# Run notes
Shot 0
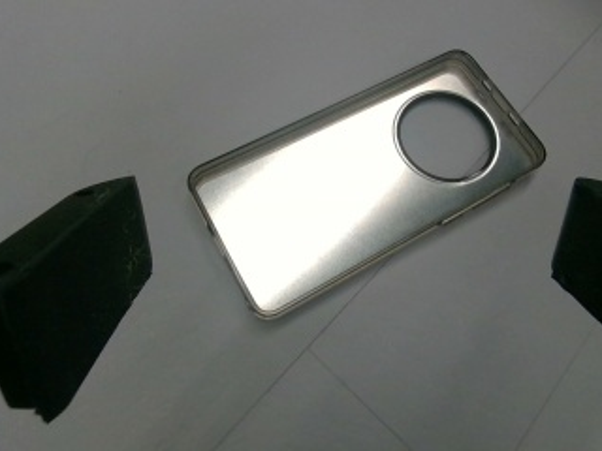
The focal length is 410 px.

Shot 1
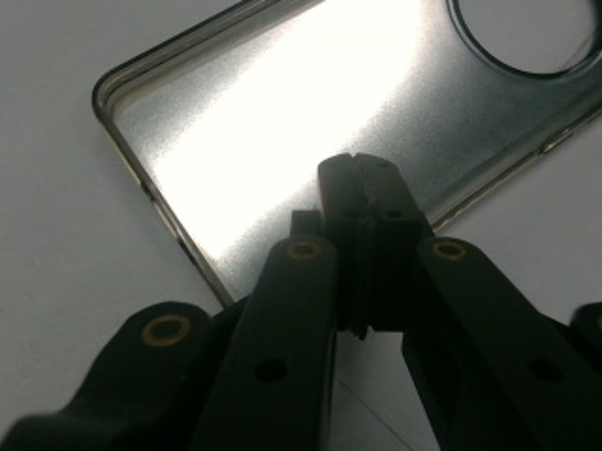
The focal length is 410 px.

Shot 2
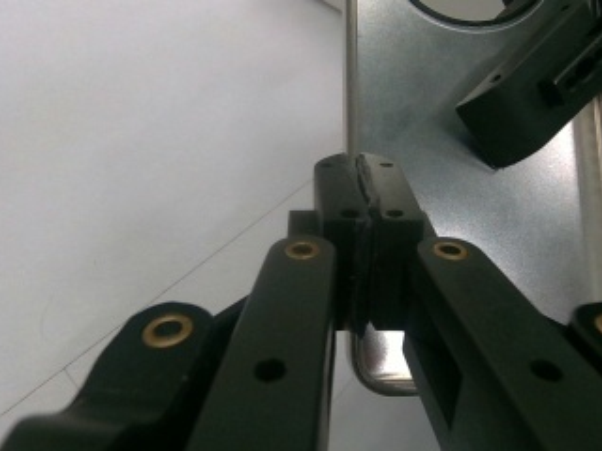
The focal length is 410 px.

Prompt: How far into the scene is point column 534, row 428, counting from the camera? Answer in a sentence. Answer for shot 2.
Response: Its depth is about 1.6in.

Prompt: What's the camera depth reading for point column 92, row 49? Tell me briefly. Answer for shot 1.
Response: Looks like 4.5in.

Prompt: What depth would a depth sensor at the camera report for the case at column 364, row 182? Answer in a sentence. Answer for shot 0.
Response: The camera is 8.0in from the case at column 364, row 182.

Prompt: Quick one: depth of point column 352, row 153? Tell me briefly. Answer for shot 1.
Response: 4.5in.

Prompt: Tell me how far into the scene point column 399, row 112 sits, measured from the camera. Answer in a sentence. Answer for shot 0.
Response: That's 8.5in.

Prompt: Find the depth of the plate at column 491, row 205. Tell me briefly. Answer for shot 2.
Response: 4.3in from the camera.

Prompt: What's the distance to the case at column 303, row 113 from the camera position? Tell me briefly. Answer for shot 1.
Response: About 4.6in.

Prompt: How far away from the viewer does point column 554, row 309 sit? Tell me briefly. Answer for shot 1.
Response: Somewhere near 4.4in.

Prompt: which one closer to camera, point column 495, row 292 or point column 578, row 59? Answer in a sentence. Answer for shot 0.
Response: The nearer one is point column 495, row 292.

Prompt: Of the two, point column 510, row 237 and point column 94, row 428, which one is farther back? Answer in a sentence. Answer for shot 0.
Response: The more distant is point column 510, row 237.

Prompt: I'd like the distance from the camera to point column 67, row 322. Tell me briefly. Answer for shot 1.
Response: Close to 4.1in.

